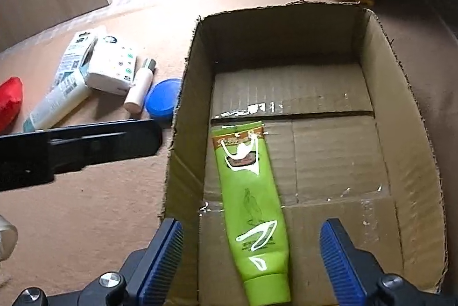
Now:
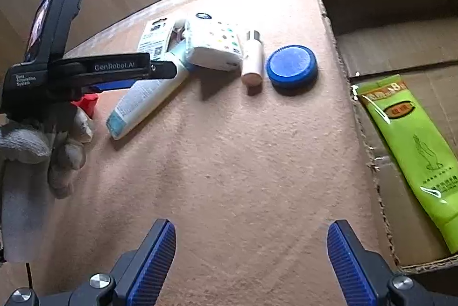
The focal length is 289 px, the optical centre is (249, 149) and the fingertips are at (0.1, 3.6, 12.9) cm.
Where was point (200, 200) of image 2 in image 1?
[71, 209]
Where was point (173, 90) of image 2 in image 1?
[76, 105]
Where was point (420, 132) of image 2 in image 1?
[254, 185]
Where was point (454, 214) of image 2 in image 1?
[257, 274]
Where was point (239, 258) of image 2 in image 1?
[91, 264]
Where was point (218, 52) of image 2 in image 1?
[110, 78]
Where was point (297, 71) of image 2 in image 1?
[167, 106]
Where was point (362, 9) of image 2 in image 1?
[254, 48]
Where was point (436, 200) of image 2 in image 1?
[245, 256]
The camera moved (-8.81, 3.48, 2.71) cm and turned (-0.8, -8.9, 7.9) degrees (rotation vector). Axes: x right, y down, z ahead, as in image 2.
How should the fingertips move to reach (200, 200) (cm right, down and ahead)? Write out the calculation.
In image 1: (71, 209)
Lens distortion: too large to triangulate
Depth ≈ 25.2 cm
Right of the camera ≈ -4.4 cm
Down from the camera ≈ 4.6 cm
Offset = (right, down, depth) − fingertips = (-4.4, 4.6, 25.2) − (0.1, 3.6, 12.9) = (-4.5, 1.0, 12.3) cm
If I closed now, would that point be between the fingertips? no
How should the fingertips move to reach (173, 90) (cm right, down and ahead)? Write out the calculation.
In image 1: (76, 105)
Lens distortion: too large to triangulate
Depth ≈ 32.2 cm
Right of the camera ≈ -8.8 cm
Down from the camera ≈ -6.8 cm
Offset = (right, down, depth) − fingertips = (-8.8, -6.8, 32.2) − (0.1, 3.6, 12.9) = (-8.9, -10.4, 19.3) cm
If I closed now, would that point be between the fingertips? no
